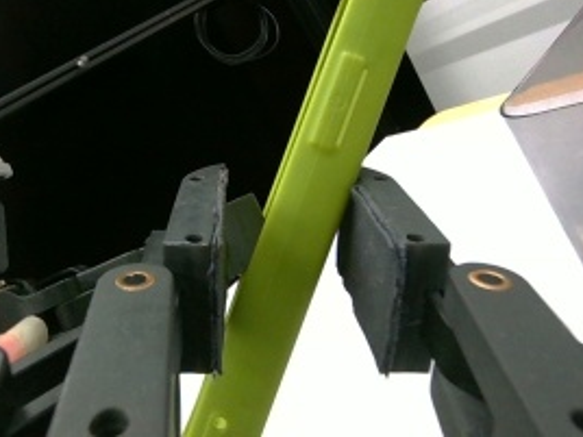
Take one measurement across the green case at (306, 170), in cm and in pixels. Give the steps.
Actual size ≈ 1.4 cm
Edge pixels: (284, 162), (349, 187)
Apparent size = √((349 − 284)² + (187 − 162)²) = 70 px
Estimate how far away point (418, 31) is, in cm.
158.2
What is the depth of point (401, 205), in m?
0.09
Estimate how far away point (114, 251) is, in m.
1.22
